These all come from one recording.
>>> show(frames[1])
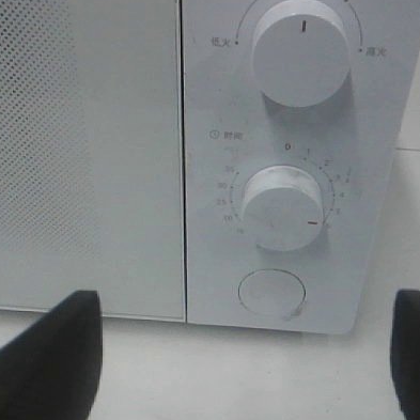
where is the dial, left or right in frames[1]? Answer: right
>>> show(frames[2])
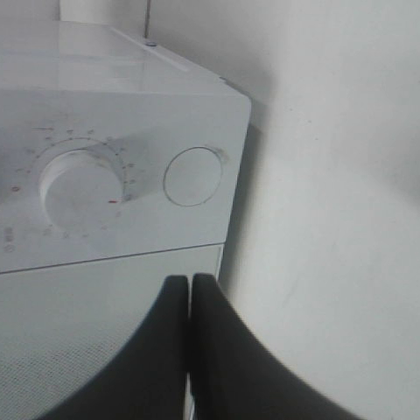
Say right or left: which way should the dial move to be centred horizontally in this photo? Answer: right
